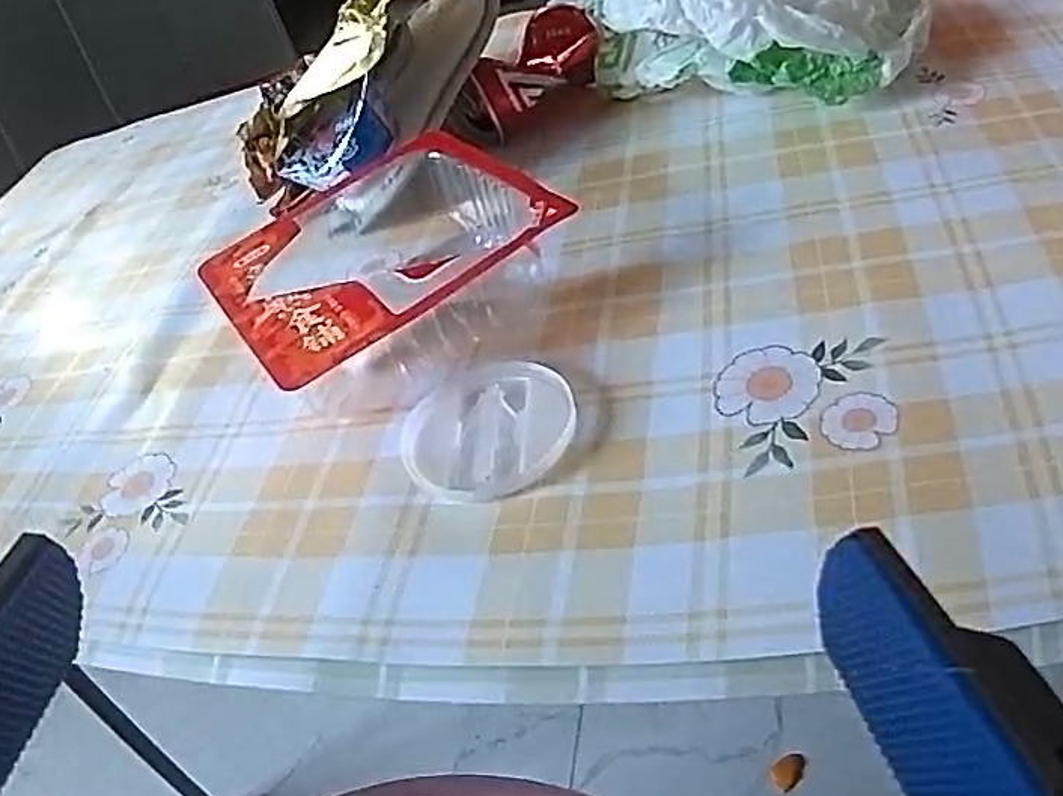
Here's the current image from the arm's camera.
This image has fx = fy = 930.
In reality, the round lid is 72 mm wide.
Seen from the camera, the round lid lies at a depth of 340 mm.
